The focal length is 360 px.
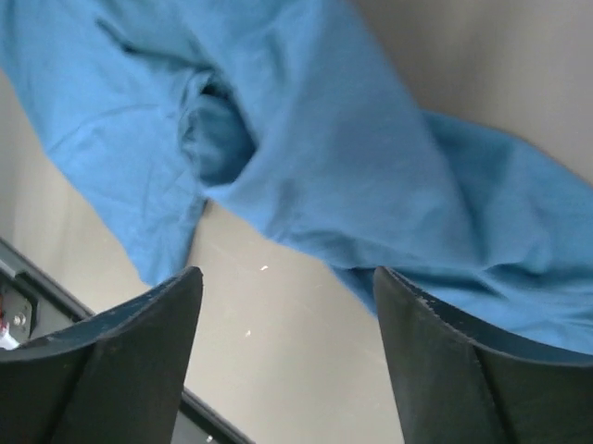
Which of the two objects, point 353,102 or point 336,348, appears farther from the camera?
point 336,348

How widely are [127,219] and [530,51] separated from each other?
1.108 feet

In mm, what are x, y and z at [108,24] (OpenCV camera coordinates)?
(-138, -148, 264)

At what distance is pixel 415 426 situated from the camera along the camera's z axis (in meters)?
0.100

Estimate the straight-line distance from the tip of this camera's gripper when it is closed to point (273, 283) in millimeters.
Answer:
156

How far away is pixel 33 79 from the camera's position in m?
0.343

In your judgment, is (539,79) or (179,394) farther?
(539,79)

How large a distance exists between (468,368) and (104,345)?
7.3 cm

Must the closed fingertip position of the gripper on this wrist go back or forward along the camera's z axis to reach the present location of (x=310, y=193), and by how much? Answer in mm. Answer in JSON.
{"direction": "forward", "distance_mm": 45}

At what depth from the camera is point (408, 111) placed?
0.565 feet

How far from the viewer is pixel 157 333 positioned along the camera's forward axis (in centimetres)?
10.0

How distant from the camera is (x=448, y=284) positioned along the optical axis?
23.4 cm

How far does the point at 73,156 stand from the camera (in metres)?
0.352

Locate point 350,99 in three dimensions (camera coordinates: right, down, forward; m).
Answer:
(0.026, -0.060, 0.173)

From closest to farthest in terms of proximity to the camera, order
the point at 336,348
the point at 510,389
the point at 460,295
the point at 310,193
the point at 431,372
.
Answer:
the point at 510,389, the point at 431,372, the point at 310,193, the point at 460,295, the point at 336,348

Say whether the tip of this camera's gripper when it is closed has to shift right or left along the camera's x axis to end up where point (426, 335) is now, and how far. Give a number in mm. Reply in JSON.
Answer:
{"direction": "right", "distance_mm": 37}

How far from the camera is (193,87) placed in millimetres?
242

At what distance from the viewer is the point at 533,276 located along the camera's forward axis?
20.8 centimetres

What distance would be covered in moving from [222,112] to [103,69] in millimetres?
146

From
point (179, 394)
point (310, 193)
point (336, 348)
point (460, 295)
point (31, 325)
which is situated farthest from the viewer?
point (31, 325)

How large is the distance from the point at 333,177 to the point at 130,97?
0.694 feet

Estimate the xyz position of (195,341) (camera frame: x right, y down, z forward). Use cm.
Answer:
(-10.1, 11.7, 36.4)

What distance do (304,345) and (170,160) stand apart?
189mm

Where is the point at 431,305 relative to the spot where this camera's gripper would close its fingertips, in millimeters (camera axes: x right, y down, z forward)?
(41, 2, -48)

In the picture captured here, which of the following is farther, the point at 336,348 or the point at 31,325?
the point at 31,325

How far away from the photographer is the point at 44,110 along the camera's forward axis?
0.349 m

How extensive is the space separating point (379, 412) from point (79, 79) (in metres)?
0.388
